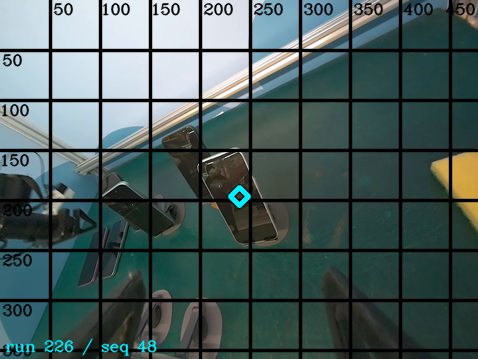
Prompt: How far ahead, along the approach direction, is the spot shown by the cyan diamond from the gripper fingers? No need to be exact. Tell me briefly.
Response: About 175 mm along the axis.

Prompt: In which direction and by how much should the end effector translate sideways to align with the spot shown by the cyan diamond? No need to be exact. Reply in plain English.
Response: Roughly 17 mm to the right for the spot shown by the cyan diamond.

